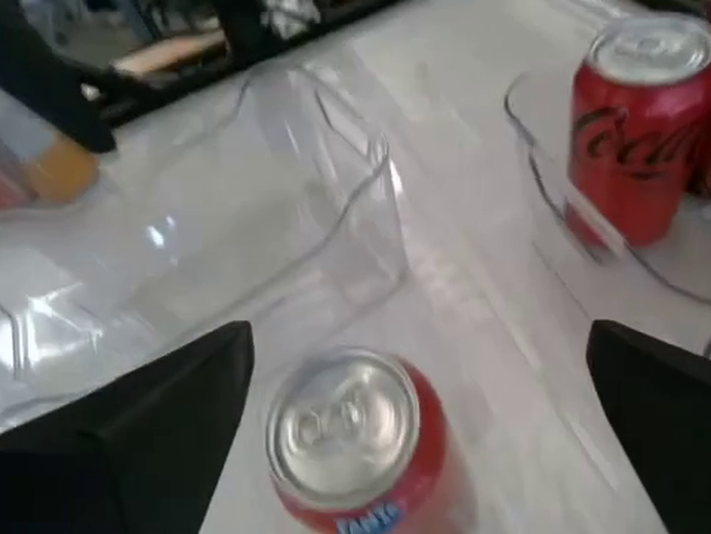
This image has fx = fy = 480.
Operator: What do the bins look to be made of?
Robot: They seem to be made of clear plastic.
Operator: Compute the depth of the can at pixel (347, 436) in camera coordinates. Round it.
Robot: 0.16 m
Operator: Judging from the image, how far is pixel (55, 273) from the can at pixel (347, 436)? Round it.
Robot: 0.41 m
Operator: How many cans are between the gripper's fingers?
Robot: One
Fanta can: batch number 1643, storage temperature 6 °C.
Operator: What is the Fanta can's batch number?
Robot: 1643
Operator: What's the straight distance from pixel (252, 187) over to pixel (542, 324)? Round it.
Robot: 0.29 m
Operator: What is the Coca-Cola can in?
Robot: A clear bin
